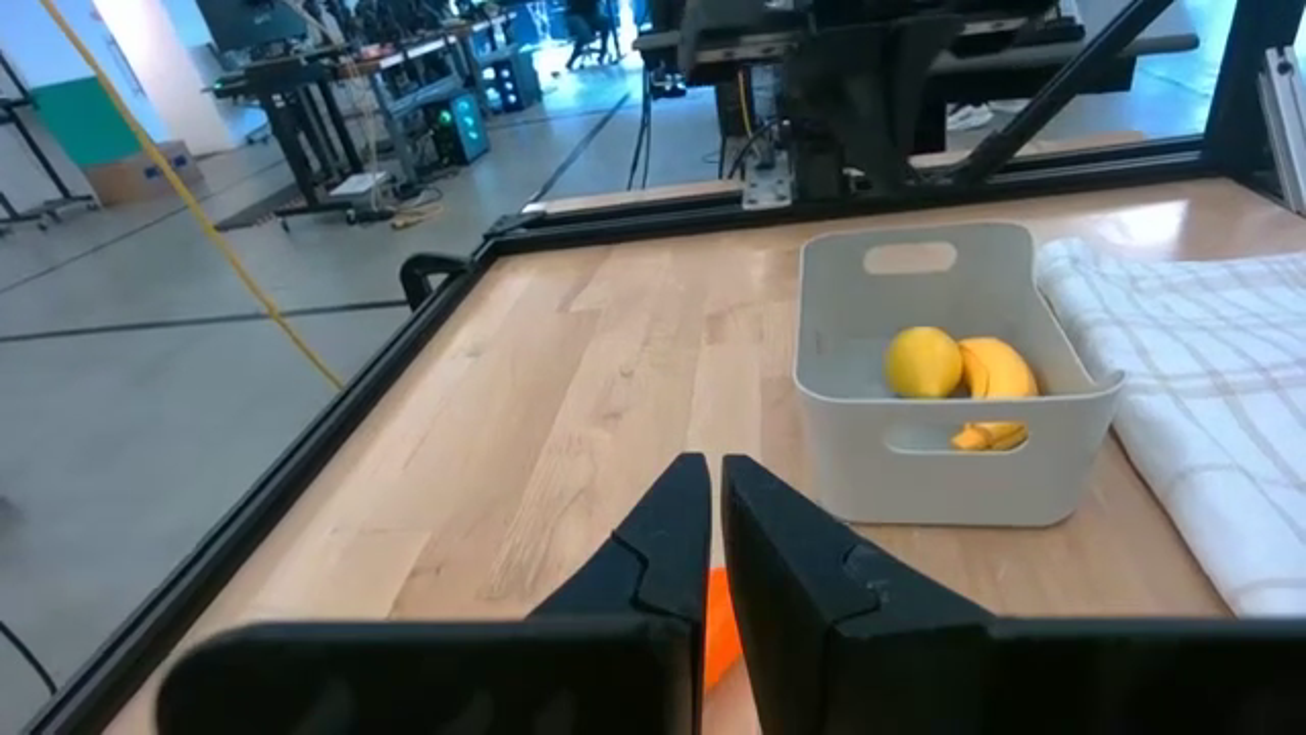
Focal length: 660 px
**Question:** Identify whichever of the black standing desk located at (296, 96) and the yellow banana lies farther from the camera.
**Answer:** the black standing desk

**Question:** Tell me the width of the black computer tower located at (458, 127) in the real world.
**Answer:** 0.362m

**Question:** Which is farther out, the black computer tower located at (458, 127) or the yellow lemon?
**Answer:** the black computer tower

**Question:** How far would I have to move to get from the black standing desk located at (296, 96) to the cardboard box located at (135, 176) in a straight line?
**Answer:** 2.288m

